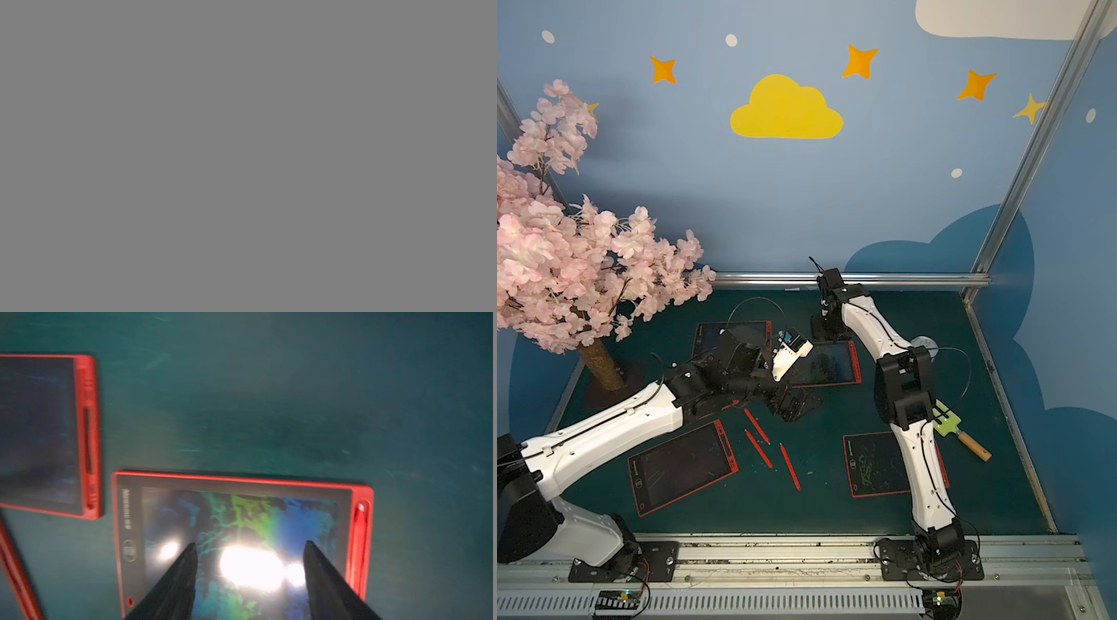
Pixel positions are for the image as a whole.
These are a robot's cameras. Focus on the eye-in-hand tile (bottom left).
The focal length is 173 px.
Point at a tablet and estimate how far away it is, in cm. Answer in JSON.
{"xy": [127, 520], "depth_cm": 16.8}
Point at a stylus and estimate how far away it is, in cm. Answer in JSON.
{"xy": [360, 546], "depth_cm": 14.0}
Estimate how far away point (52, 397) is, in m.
0.164
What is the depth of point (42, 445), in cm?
17.1
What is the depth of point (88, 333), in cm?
15.5
